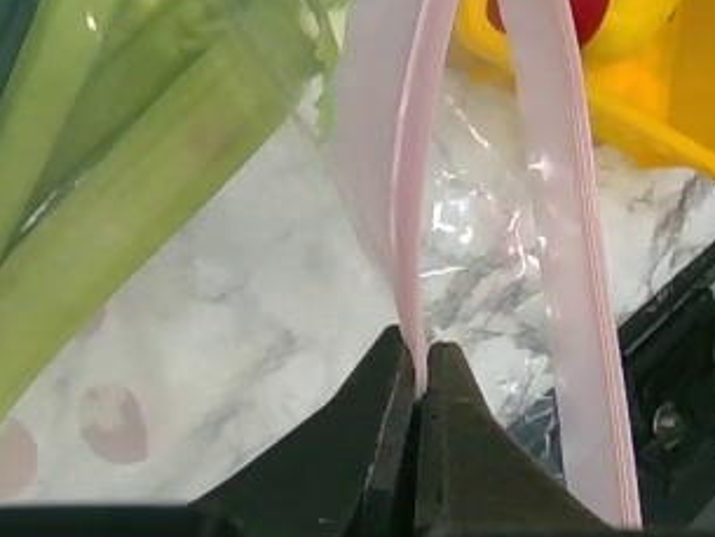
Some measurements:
[request] Range to the surface at (437, 458)?
[reply] 93 mm
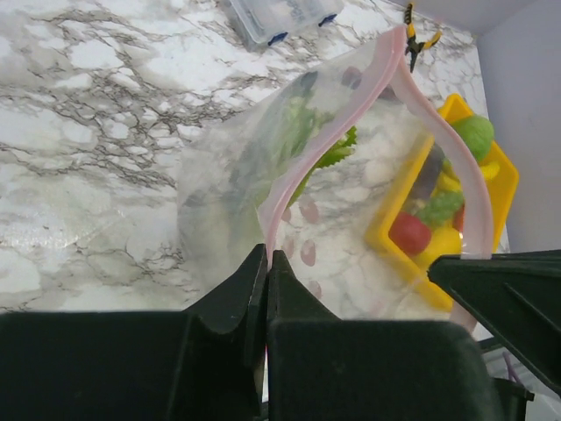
[request] Range to the surface at (177, 74)?
[reply] 471 mm
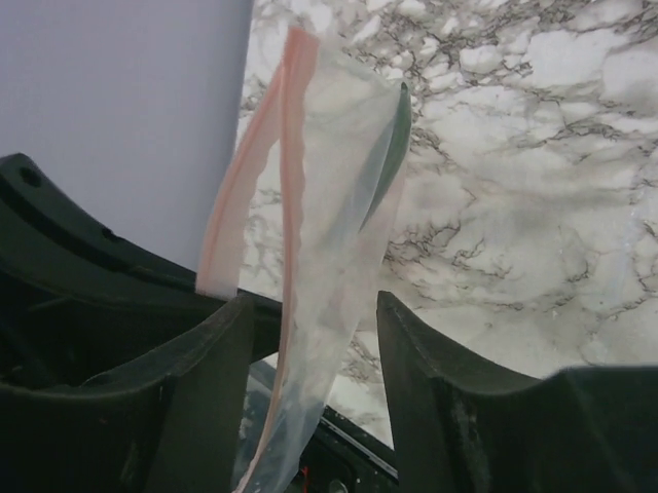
[request] Range to the surface at (213, 86)?
[reply] 633 mm
